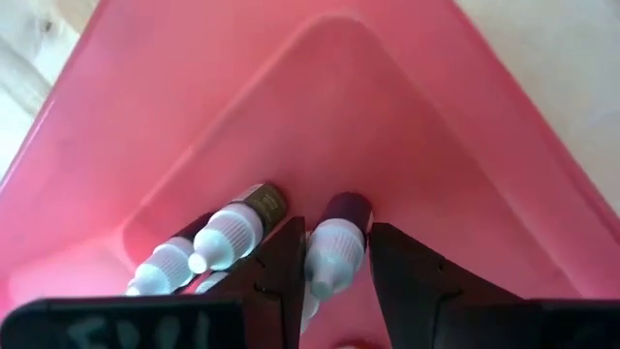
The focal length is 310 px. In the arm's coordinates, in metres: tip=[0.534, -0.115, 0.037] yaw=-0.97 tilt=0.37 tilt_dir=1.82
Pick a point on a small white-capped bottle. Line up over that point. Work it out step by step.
Small white-capped bottle: at (336, 245)
Where the gripper would land: (341, 232)
Offset right in the picture ≈ 0.003 m
Offset up in the picture ≈ 0.003 m
Picture right, in the arm's axes = (cos(yaw), sin(yaw)) = (cos(-0.97), sin(-0.97)) = (0.565, -0.825)
Picture up, in the arm's axes = (-sin(yaw), cos(yaw)) = (0.825, 0.565)
Move = offset right · picture right + offset up · picture up = 0.003 · (0.565, -0.825) + 0.003 · (0.825, 0.565) = (0.004, -0.001) m
Goal = tip + move = (0.534, -0.115) + (0.004, -0.001) = (0.538, -0.116) m
Distance to move = √(0.004² + (-0.001)²) = 0.004 m
Lined up before the move (within 0.02 m)? 0.004 < 0.02, so yes
